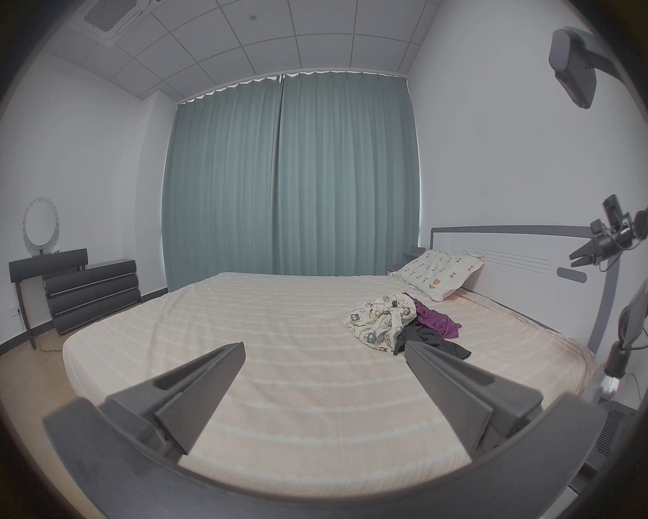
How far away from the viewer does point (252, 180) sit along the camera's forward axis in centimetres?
181.7

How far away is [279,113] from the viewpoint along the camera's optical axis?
1.689 meters

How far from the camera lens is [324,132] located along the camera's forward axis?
5.633ft

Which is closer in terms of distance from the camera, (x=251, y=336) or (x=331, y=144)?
(x=251, y=336)

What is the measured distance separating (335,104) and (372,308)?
2250 mm

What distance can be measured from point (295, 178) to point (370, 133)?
1.010 meters

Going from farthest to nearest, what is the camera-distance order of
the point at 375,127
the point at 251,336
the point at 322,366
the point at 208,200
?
the point at 208,200, the point at 375,127, the point at 251,336, the point at 322,366

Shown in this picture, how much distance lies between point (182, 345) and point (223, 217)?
5.853ft

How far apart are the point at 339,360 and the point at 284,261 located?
61.07 inches

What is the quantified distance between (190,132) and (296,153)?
1661 mm

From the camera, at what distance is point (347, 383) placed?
0.389 metres

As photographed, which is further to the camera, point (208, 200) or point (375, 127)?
point (208, 200)

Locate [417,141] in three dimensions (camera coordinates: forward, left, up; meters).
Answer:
(1.622, -1.085, 1.352)

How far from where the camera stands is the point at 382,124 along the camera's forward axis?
166.5cm

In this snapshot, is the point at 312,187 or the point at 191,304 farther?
the point at 312,187

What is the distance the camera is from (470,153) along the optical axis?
2.929 feet

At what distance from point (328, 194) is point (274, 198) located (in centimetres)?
59.3

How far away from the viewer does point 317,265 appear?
1.922m

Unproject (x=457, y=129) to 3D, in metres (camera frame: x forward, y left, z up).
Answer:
(0.962, -1.061, 1.024)

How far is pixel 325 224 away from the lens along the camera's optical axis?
73.23 inches

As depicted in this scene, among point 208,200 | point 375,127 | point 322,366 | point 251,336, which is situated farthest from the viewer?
point 208,200

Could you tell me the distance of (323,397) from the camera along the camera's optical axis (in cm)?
34.4

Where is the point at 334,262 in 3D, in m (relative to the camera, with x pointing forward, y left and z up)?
(1.912, -0.119, -0.036)
